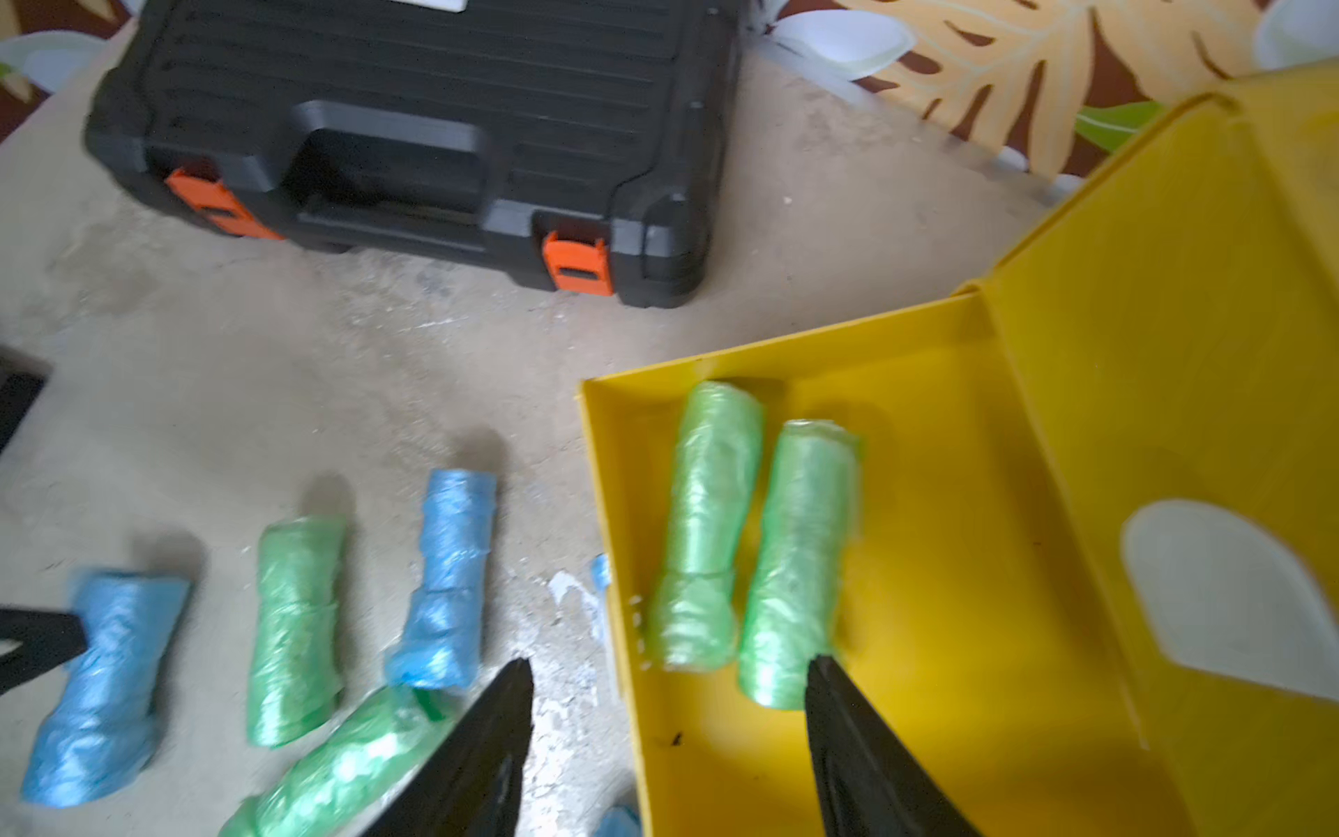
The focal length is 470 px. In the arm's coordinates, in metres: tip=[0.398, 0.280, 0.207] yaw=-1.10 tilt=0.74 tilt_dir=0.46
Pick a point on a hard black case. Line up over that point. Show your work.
Hard black case: pixel (504, 129)
Going straight down, the gripper lands at: (666, 626)
Offset right in the picture ≈ -0.093 m
Offset up in the picture ≈ 0.239 m
Picture right, in the arm's axes = (cos(yaw), sin(yaw)) = (cos(-1.10), sin(-1.10)) = (0.454, -0.891)
Picture up, in the arm's axes = (-sin(yaw), cos(yaw)) = (0.891, 0.454)
Move = offset right × picture right + offset up × picture up = -0.093 × (0.454, -0.891) + 0.239 × (0.891, 0.454) = (0.171, 0.191) m
Target = tip + move = (0.398, 0.280) + (0.171, 0.191) = (0.569, 0.471) m
Length of the move = √(0.171² + 0.191²) = 0.256 m
Lined up to begin with (within 0.02 m)? 0.256 ≥ 0.02, so no
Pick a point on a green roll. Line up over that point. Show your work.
Green roll: pixel (816, 463)
Going straight down, the gripper lands at: (666, 626)
Offset right in the picture ≈ 0.061 m
Offset up in the picture ≈ 0.058 m
Picture right, in the arm's axes = (cos(yaw), sin(yaw)) = (cos(-1.10), sin(-1.10)) = (0.454, -0.891)
Picture up, in the arm's axes = (-sin(yaw), cos(yaw)) = (0.891, 0.454)
Move = offset right × picture right + offset up × picture up = 0.061 × (0.454, -0.891) + 0.058 × (0.891, 0.454) = (0.079, -0.028) m
Target = tip + move = (0.398, 0.280) + (0.079, -0.028) = (0.477, 0.252) m
Length of the move = √(0.079² + (-0.028)²) = 0.084 m
Lined up to begin with (within 0.02 m)? 0.084 ≥ 0.02, so no
